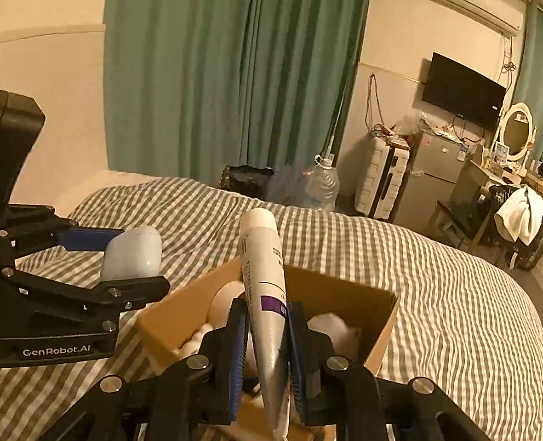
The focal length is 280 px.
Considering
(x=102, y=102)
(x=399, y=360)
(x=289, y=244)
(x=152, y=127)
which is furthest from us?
(x=152, y=127)

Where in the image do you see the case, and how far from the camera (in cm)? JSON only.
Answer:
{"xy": [134, 253], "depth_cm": 16.9}

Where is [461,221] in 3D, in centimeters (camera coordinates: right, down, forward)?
(118.1, -0.6, 148.3)

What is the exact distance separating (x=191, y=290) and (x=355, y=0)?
8.233 ft

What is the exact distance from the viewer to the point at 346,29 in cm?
190.0

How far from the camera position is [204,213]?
2.135ft

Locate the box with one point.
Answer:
(382, 331)

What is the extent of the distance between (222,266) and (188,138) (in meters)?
1.491

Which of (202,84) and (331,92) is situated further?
(331,92)

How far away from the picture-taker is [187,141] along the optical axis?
1662 millimetres

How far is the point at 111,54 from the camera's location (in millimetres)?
839

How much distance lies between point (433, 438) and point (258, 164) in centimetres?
266.2

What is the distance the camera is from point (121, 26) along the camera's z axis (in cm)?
81.1

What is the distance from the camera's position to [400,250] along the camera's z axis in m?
0.571

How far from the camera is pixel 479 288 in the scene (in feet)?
1.876

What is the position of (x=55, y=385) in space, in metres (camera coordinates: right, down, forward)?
(-0.251, 0.188, 0.216)

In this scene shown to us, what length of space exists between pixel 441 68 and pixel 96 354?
252.3 centimetres

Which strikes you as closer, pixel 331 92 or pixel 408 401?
pixel 408 401

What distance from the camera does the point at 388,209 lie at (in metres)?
2.050
